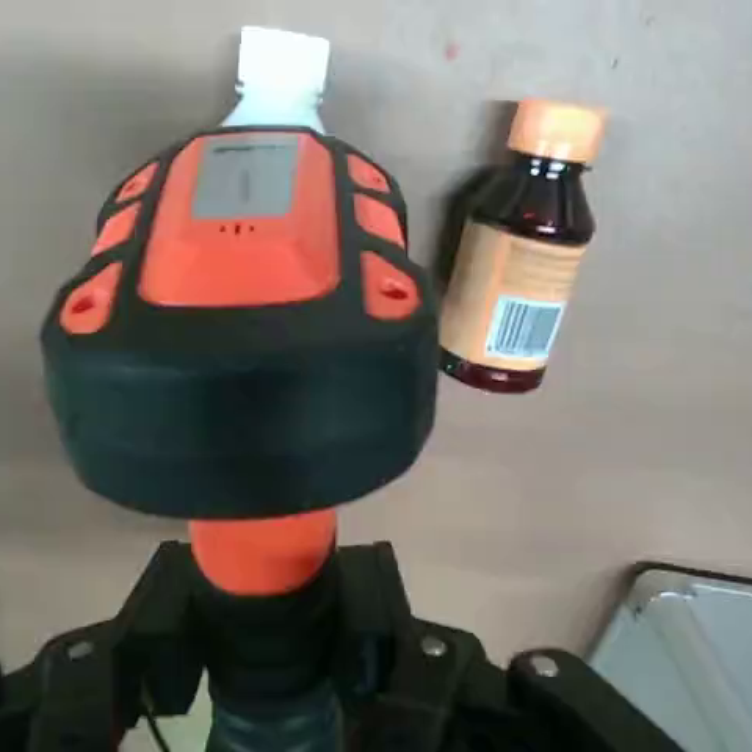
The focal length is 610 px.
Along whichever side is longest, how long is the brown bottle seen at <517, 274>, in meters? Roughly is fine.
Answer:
roughly 0.10m
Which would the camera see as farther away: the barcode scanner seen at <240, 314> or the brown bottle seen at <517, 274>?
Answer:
the brown bottle
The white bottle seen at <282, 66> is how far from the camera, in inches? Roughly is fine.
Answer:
roughly 7in
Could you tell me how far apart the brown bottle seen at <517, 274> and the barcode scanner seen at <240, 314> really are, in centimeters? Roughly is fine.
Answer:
roughly 15cm
